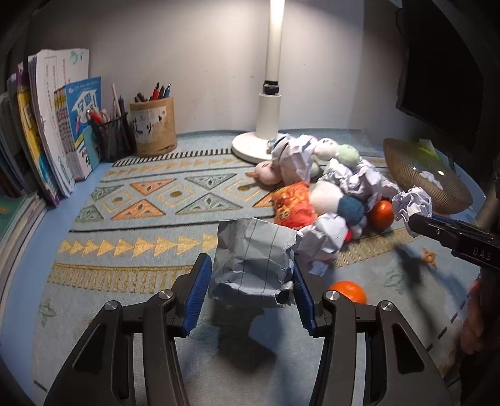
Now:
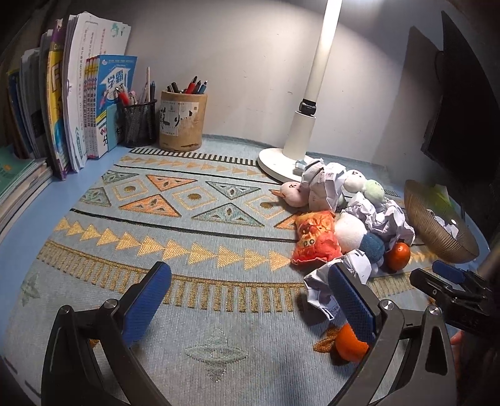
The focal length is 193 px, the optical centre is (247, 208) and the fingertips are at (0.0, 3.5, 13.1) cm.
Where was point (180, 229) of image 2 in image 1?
[167, 226]
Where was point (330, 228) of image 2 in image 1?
[303, 197]
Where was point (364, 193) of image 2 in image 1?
[338, 159]
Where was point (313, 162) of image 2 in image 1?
[279, 139]
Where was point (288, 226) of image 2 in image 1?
[266, 204]
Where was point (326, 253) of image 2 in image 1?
[301, 222]
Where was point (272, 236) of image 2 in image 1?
[251, 215]
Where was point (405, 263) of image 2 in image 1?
[391, 220]
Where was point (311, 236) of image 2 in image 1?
[285, 208]
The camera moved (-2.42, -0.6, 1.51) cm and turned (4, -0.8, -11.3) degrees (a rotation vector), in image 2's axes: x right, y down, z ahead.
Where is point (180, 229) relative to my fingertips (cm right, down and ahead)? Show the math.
Match in image 1: (167, 226)
Lens distortion: too large to triangulate
Estimated depth ≈ 20.1 cm
Right of the camera ≈ -7.3 cm
Down from the camera ≈ 2.3 cm
From the fingertips = (right, down, depth) − fingertips = (-7.3, 2.3, 20.1) − (0.0, 3.5, 13.1) = (-7.3, -1.2, 7.0) cm
If I closed now, would that point be between the fingertips? no
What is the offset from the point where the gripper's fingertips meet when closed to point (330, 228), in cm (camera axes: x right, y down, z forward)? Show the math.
Match in image 1: (303, 197)
Lens distortion: too large to triangulate
Estimated depth ≈ 19.8 cm
Right of the camera ≈ 9.1 cm
Down from the camera ≈ 2.2 cm
From the fingertips = (right, down, depth) − fingertips = (9.1, 2.2, 19.8) − (0.0, 3.5, 13.1) = (9.1, -1.3, 6.7) cm
If I closed now, would that point be between the fingertips? no
